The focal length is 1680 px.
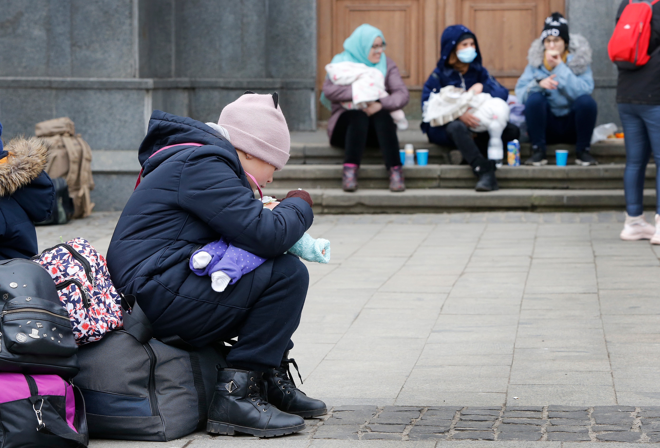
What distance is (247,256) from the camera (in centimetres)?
594

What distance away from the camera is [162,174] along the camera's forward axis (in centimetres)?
593

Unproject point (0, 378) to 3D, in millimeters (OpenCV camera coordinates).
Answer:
(-996, 466, 5094)

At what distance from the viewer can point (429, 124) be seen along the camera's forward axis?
59.4ft

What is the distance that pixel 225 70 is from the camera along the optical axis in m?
21.1

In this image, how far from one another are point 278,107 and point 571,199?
34.3 ft

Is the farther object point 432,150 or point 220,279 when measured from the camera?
point 432,150

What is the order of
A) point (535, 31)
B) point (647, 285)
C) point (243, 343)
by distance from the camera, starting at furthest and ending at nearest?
point (535, 31) → point (647, 285) → point (243, 343)

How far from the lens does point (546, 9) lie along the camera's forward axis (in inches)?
847

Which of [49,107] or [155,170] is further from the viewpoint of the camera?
[49,107]

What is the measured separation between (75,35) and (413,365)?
36.7 ft

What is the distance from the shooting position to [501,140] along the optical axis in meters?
17.2

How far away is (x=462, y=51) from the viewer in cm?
1708

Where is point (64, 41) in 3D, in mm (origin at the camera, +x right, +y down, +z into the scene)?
(-2866, -1973, 18203)

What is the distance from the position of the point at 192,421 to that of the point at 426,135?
1290cm

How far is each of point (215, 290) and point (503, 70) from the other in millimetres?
16331

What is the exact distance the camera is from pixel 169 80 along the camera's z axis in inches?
774

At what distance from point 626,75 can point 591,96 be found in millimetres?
4206

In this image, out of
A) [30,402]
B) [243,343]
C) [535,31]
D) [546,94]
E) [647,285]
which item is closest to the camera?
[30,402]

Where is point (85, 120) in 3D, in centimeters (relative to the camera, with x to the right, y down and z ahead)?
(-267, -113, 1839)

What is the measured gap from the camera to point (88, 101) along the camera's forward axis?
60.0 ft

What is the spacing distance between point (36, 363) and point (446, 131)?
12.6 meters
